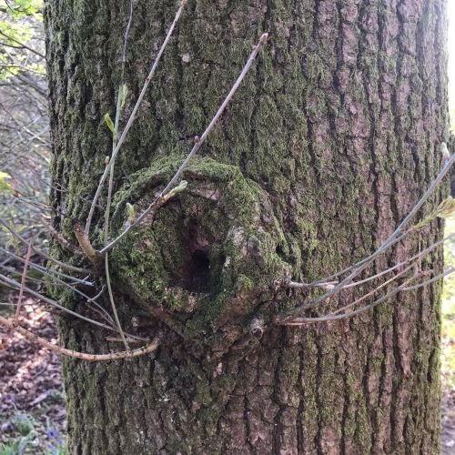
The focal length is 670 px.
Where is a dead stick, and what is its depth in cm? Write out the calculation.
Pixel: (24, 279)
Edge pixels: (15, 324), (33, 234)
Size in the image = sqrt((33 - 15)^2 + (324 - 234)^2) = 92 px
True size: about 9.2 cm
Distance from the camera = focal length * true size / size in the image = 670 * 9.2 / 92 = 67.0 cm
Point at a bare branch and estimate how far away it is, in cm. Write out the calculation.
Pixel: (197, 144)
Edge pixels: (104, 253), (267, 35)
Size in the image = sqrt((267 - 104)^2 + (253 - 35)^2) = 272 px
True size: about 25.9 cm
Distance from the camera = focal length * true size / size in the image = 670 * 25.9 / 272 = 63.8 cm
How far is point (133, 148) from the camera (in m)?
0.921
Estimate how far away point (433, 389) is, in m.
1.020
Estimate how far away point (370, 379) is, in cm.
94.7
